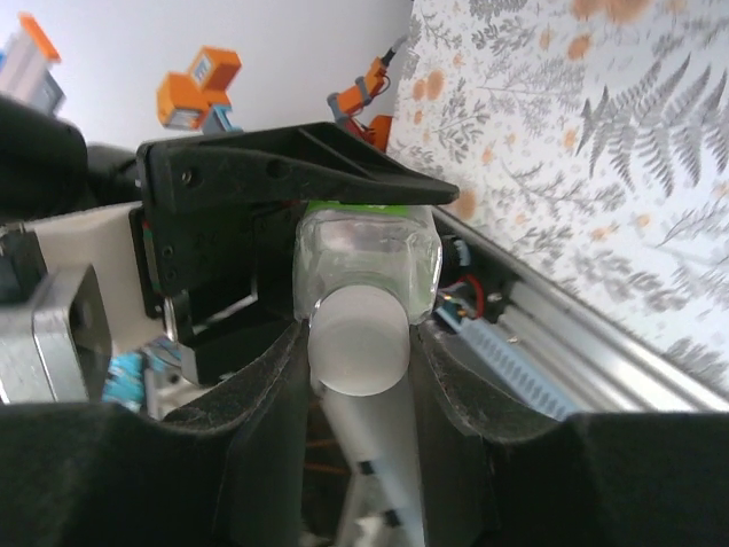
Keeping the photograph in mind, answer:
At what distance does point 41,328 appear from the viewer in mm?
131

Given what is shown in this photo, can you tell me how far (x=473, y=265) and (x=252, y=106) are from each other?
0.420m

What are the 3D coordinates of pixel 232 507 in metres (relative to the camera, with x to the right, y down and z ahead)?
(-0.019, 0.033, 0.063)

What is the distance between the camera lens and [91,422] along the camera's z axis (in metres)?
0.034

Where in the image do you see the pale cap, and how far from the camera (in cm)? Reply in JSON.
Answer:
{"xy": [357, 349], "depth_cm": 13.6}

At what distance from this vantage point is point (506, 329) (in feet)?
1.686

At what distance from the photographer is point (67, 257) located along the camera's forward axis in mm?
156

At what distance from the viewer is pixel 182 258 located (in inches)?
7.28

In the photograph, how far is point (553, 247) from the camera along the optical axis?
44.8cm

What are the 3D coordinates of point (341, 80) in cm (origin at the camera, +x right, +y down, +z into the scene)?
(-3.8, -31.5, 73.3)

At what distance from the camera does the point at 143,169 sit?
157 mm

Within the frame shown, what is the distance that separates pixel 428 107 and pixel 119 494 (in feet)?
2.156

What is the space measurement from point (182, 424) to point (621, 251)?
40.1 centimetres

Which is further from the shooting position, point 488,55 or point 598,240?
point 488,55

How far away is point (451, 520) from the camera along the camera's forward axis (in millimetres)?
77

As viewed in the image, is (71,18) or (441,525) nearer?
(441,525)

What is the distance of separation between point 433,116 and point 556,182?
0.243 metres

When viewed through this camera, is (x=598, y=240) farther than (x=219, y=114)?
No
